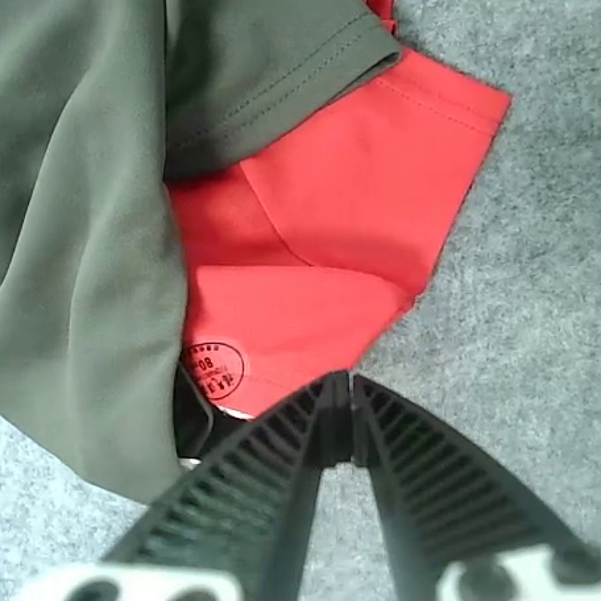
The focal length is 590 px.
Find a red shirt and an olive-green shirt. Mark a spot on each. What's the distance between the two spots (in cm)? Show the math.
Red shirt: pixel (349, 220), depth: about 23.8 cm
Olive-green shirt: pixel (73, 193), depth: about 20.5 cm
Gap in the image plane: about 9.3 cm
Depth gap = 23.8 - 20.5 = 3.3 cm
Total distance = sqrt(gap in the image plane^2 + depth gap^2) = sqrt(9.3^2 + 3.3^2) = 9.9 cm
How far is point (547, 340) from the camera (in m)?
0.246
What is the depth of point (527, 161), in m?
0.241
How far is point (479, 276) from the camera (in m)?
0.248
